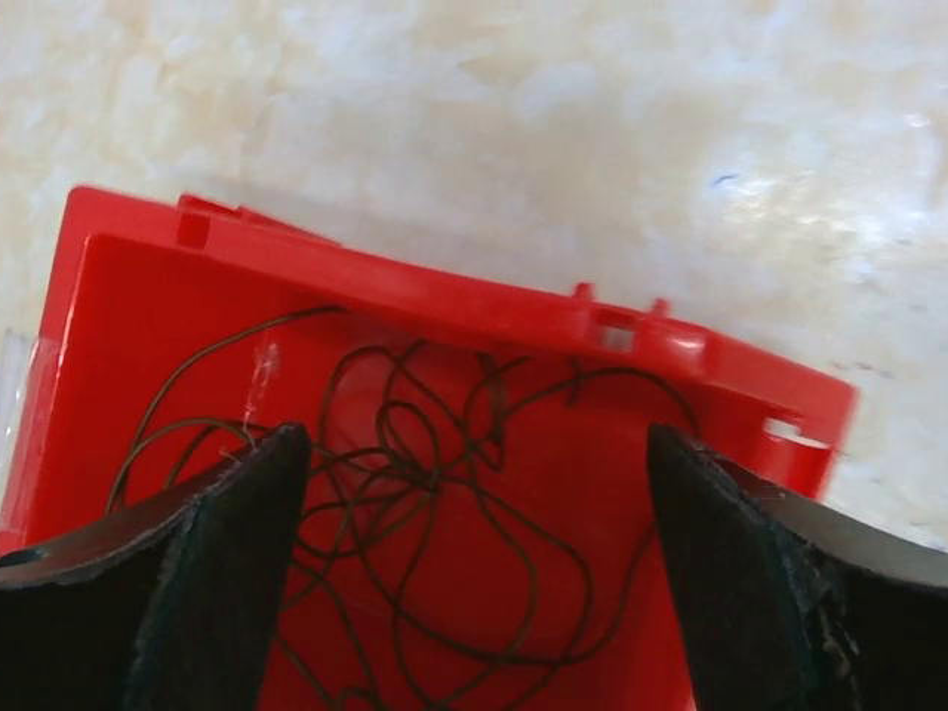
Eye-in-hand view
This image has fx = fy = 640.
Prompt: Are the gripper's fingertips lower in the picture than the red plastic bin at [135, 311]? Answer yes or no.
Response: Yes

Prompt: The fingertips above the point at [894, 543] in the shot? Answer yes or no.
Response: Yes

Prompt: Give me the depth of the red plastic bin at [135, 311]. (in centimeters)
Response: 15.4 centimeters

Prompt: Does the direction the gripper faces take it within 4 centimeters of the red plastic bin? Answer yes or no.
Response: No

